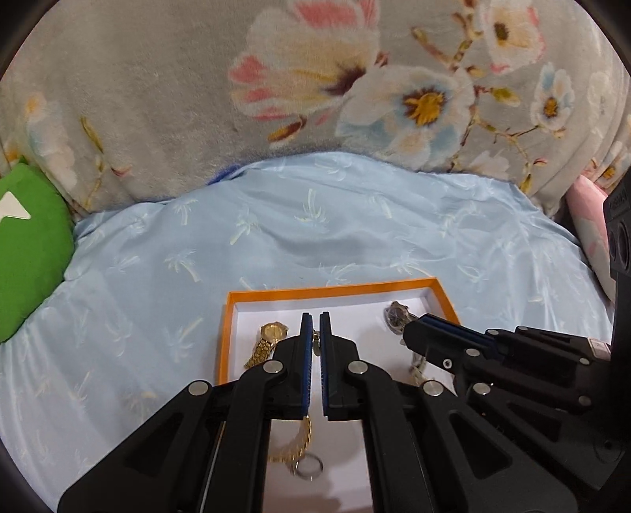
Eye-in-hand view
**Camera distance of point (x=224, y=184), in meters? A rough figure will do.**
roughly 0.32 m

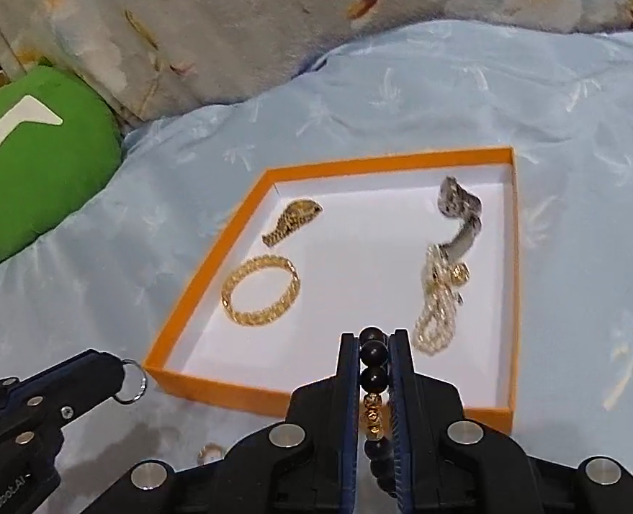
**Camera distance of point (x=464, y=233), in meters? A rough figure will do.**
roughly 0.28 m

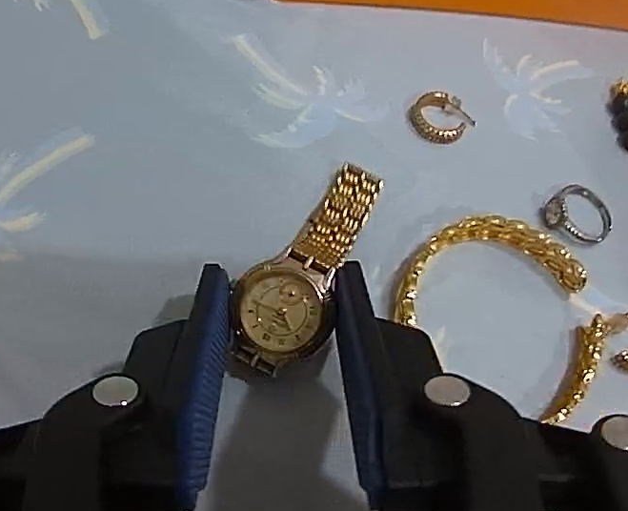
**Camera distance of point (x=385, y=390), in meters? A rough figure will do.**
roughly 0.08 m

